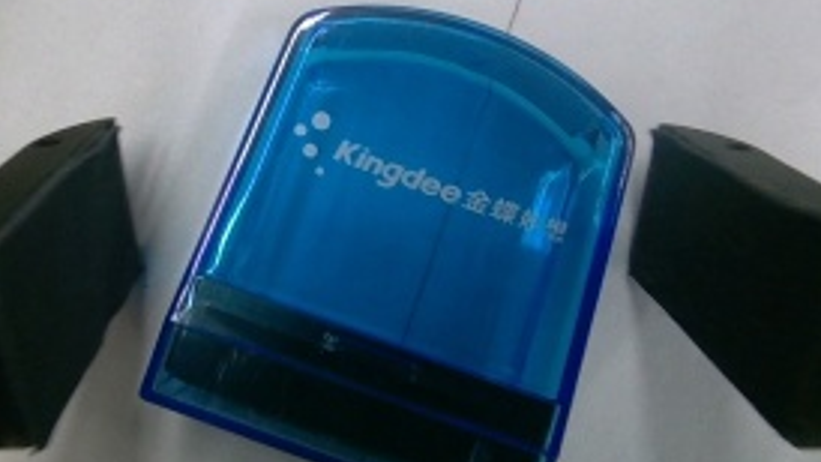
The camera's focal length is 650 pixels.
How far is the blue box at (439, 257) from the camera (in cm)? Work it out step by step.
Physical size ≈ 4.8 cm
Edges: (225, 182), (592, 312)
Apparent size = √((592 − 225)² + (312 − 182)²) = 389 px
Distance from the camera = focal length × physical size ÷ apparent size = 650 × 4.8 ÷ 389 = 8.0 cm
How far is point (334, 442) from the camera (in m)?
0.078
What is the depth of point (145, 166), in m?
0.101
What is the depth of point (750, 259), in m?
0.070
